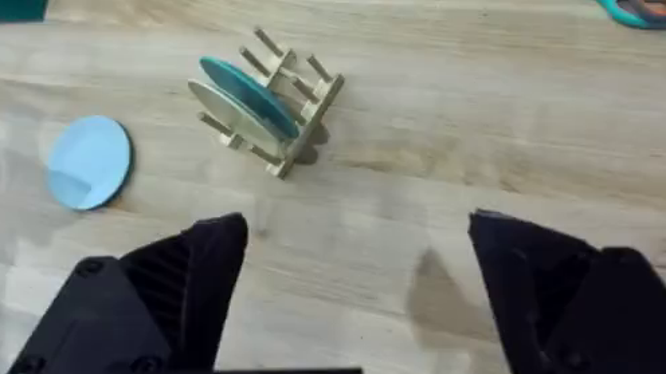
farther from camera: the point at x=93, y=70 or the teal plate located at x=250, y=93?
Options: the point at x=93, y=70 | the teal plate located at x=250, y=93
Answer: the point at x=93, y=70
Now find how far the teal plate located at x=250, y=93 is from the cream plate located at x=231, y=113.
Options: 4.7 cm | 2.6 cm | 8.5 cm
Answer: 4.7 cm
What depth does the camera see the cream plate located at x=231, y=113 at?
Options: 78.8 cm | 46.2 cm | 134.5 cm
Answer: 46.2 cm
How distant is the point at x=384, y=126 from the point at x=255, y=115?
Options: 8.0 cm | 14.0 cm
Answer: 14.0 cm
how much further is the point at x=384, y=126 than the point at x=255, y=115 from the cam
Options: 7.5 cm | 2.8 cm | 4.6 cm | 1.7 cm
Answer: 7.5 cm
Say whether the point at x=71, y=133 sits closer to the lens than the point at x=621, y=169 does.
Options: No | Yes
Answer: No
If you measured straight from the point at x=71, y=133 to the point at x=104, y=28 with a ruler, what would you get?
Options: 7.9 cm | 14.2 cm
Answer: 14.2 cm
